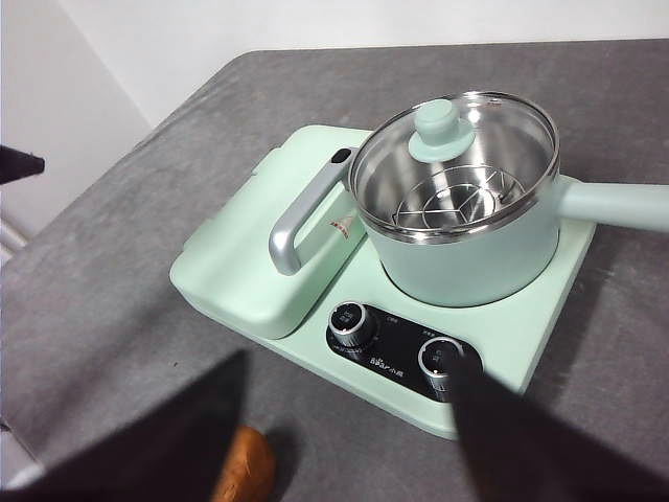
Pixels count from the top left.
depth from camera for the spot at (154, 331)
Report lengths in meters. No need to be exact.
0.57 meters

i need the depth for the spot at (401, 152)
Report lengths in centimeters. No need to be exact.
39 centimeters

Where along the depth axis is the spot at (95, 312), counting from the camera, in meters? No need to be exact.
0.63 meters

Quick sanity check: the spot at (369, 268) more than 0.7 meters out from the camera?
no

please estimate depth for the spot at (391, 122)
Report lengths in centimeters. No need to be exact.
40 centimeters

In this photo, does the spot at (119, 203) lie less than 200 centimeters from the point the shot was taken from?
yes

